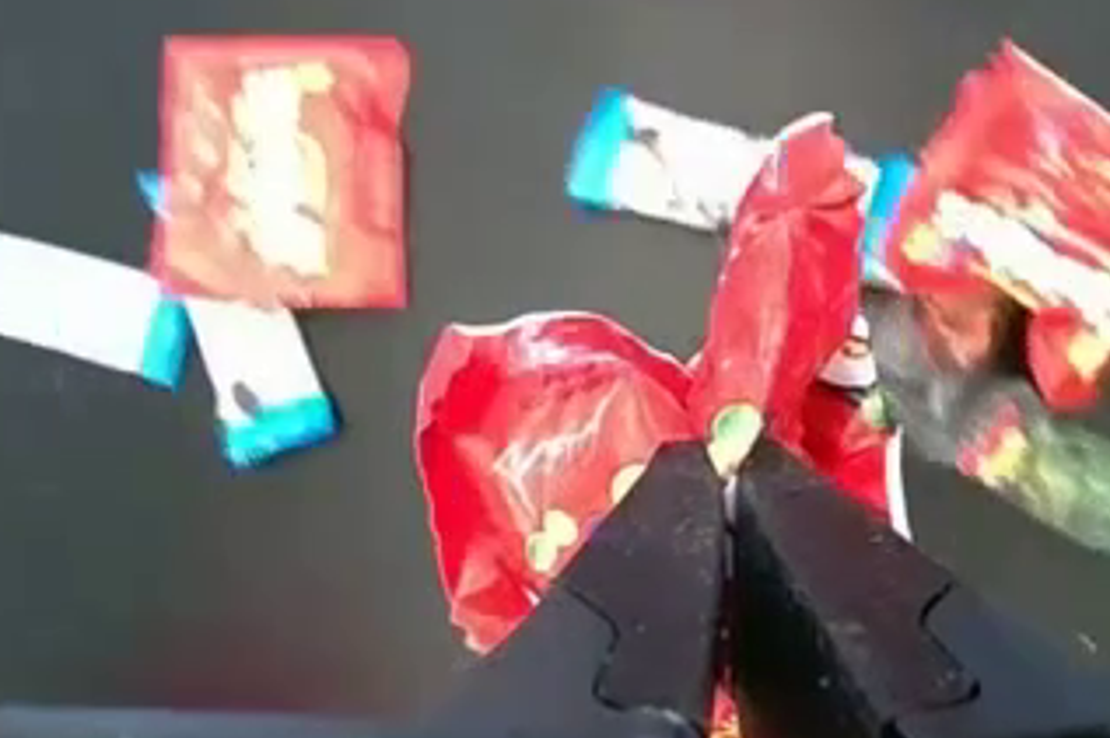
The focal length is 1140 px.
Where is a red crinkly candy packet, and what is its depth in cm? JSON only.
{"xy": [278, 103], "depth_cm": 35.0}
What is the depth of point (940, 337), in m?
0.299
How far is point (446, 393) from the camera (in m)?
0.127
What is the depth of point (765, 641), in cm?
8.0
